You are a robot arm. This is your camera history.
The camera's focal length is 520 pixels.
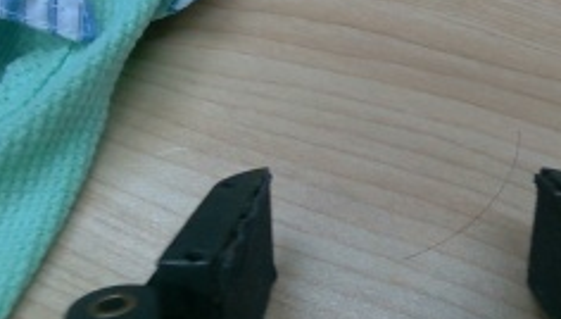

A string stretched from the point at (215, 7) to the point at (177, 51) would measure 0.7 inches.
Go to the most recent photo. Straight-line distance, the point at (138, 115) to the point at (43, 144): 0.9 inches.
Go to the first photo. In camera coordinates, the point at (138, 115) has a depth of 5.4 inches.
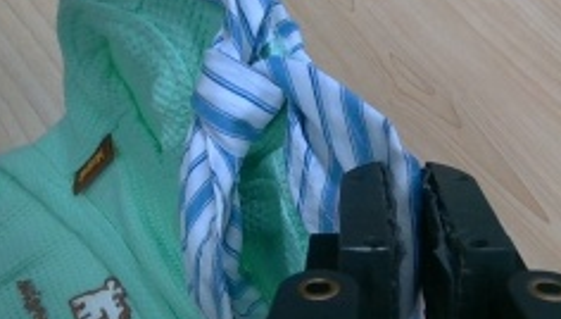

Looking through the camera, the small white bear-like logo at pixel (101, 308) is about 9.0 inches away.
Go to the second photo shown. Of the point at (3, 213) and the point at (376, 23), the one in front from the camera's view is the point at (3, 213).
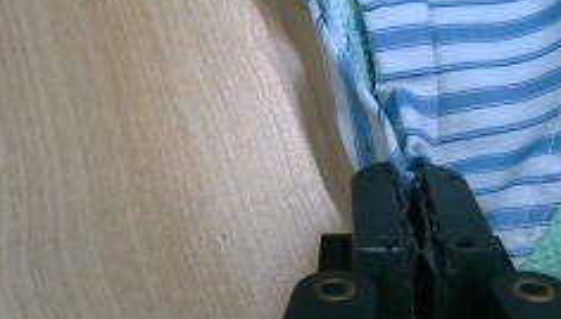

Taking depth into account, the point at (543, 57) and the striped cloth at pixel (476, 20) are 0.7 inches apart.
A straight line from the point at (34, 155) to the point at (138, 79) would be 1.1 inches long.
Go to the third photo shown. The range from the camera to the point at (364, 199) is 3.2 inches.
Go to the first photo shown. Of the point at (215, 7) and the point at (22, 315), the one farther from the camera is the point at (215, 7).
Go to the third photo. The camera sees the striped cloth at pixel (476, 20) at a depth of 4.6 inches.
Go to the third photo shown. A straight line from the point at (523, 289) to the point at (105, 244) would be 3.4 inches long.
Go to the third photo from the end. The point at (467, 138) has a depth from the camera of 4.7 inches.
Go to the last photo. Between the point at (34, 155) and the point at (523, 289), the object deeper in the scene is the point at (34, 155).
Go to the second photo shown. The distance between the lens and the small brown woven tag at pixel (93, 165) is 9.7 inches.
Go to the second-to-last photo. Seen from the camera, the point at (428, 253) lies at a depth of 3.2 inches.
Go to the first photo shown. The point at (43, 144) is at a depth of 4.8 inches.
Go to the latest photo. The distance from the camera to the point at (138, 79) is 5.2 inches.
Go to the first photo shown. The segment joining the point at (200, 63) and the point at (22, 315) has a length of 2.8 inches.
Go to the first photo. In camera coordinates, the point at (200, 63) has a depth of 5.7 inches.
